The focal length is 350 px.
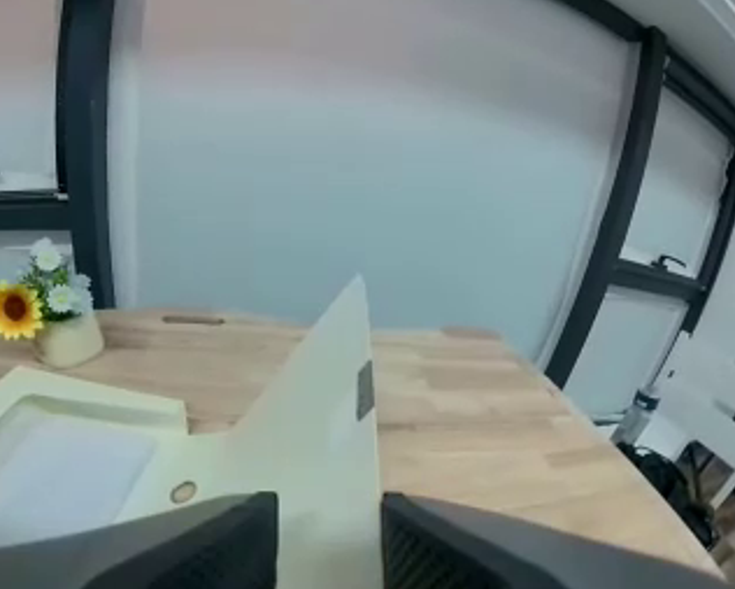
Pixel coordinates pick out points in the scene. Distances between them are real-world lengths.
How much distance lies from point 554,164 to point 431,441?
1.019 metres

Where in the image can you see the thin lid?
(317, 494)

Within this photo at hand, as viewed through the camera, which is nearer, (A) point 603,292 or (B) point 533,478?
(B) point 533,478

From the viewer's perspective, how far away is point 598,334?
4.487 feet

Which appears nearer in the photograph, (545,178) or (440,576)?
(440,576)

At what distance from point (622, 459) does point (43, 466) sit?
2.507 ft

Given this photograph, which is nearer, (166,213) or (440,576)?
(440,576)

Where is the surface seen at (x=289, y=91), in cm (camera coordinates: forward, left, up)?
(82.5, 19.1, 52.5)

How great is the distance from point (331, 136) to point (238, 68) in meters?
0.297

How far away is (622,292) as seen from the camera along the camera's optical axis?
1306 mm

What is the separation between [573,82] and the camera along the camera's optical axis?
0.965 metres

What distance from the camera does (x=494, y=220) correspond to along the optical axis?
1086mm

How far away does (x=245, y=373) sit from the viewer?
1.632ft

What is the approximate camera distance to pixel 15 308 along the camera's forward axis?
344 millimetres

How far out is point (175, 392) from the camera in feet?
1.395

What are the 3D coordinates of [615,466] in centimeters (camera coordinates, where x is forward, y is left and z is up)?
(43.4, -37.6, -24.7)

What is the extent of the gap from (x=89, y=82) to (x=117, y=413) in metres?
0.800

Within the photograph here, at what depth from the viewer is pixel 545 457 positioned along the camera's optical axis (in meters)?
0.438
